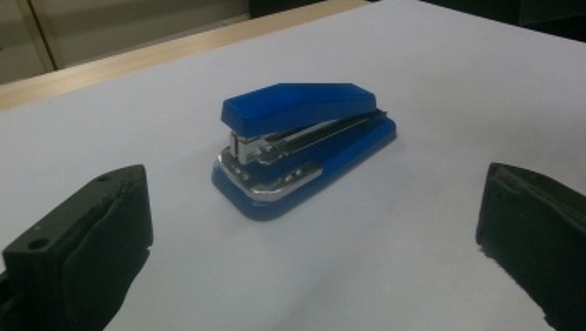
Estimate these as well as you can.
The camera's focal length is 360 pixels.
[request] How far is the spot at [200, 15] located from the stapler at [302, 135] (centimeters)? Roughly is fine.
[reply] 152
[request] How far is the spot at [54, 108] located from the spot at [392, 305] (centimeters)? Roughly is fine.
[reply] 28
[request] How far is the spot at [213, 315] located from the spot at [365, 310] (centimeters)? Roughly is fine.
[reply] 7
[request] How far is the spot at [343, 323] located from the spot at [158, 323] (centimeters)? Roughly is fine.
[reply] 8
